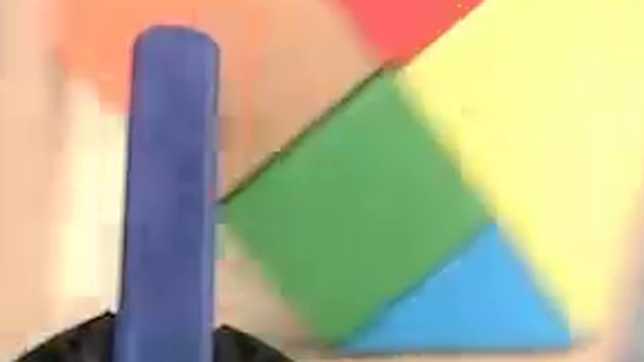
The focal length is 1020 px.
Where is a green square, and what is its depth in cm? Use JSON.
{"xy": [360, 209], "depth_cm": 17.0}
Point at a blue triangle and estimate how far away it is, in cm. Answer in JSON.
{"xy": [482, 302], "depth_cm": 18.5}
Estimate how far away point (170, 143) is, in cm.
12.2
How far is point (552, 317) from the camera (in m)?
0.19
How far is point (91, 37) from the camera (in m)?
0.15
